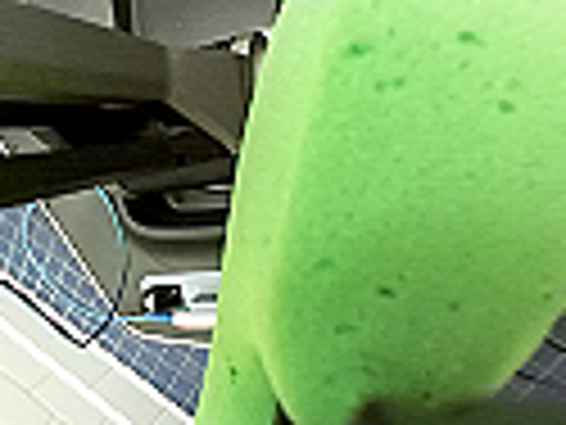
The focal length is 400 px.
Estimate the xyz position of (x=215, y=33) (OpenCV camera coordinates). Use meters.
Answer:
(-0.073, -0.190, 0.417)

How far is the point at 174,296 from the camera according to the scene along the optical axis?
17.18 inches

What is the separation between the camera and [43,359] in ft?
2.804

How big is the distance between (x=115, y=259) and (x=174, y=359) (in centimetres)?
53.1

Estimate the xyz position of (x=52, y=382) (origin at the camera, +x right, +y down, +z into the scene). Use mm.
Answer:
(-513, 378, 833)

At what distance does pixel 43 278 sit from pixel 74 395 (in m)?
0.295

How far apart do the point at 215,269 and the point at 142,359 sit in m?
0.635

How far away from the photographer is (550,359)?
2.175 ft

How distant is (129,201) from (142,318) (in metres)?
0.132

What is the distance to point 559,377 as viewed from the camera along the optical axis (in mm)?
665

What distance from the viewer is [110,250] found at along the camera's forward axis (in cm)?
45.4

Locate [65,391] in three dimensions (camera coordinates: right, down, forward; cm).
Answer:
(-48.3, 39.8, 83.6)

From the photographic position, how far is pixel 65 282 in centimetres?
91.9

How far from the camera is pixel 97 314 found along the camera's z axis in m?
0.919

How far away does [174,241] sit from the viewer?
0.428m

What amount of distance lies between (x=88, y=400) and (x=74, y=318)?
0.651 feet

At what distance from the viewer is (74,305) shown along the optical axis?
0.926 metres
